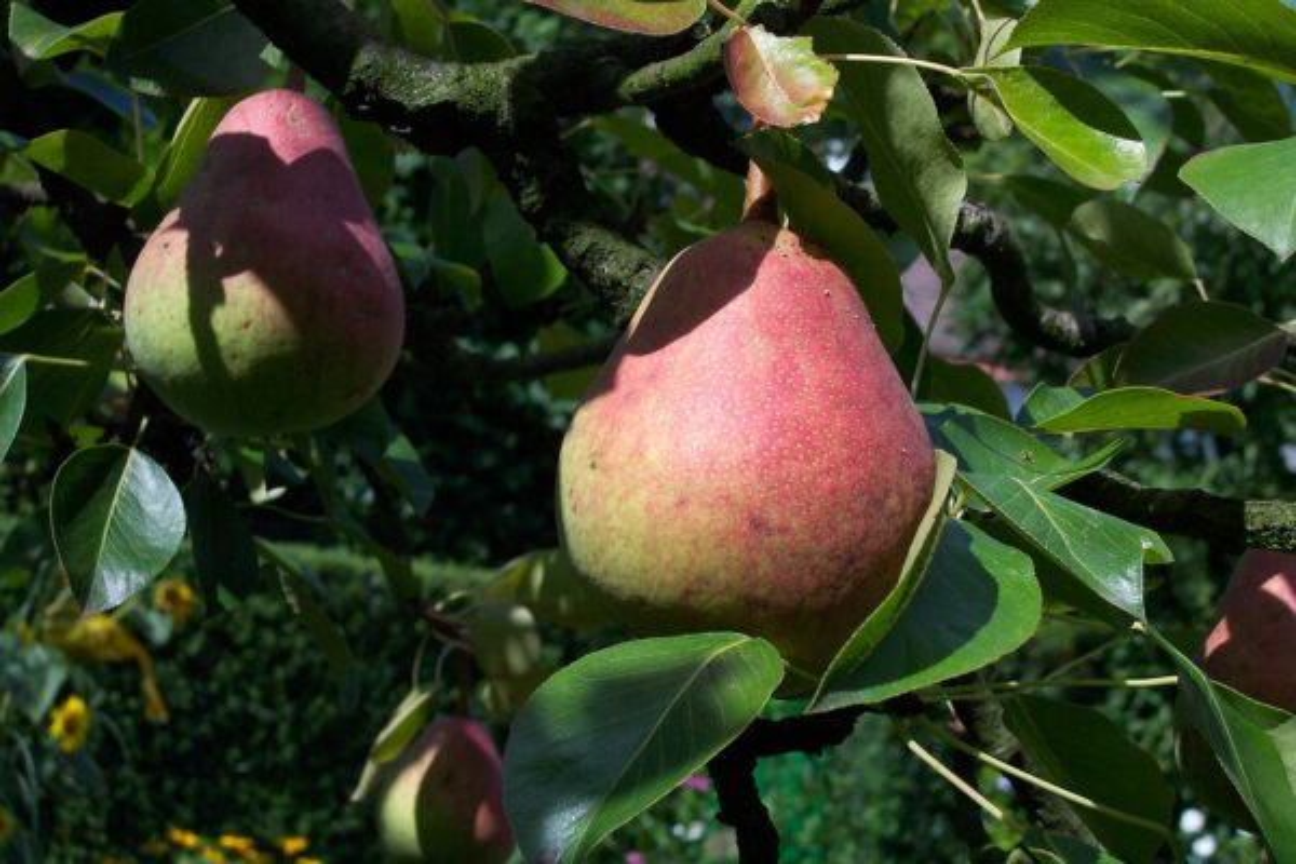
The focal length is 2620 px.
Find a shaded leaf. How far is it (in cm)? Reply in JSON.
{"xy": [113, 523], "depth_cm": 74.3}
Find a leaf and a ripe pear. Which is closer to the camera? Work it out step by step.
Leaf: pixel (899, 137), depth ≈ 58.5 cm
Ripe pear: pixel (748, 454), depth ≈ 52.3 cm
Depths: 52.3 < 58.5
Closer to the camera: ripe pear
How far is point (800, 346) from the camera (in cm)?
54.9
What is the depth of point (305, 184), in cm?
69.0
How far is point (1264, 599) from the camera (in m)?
0.699
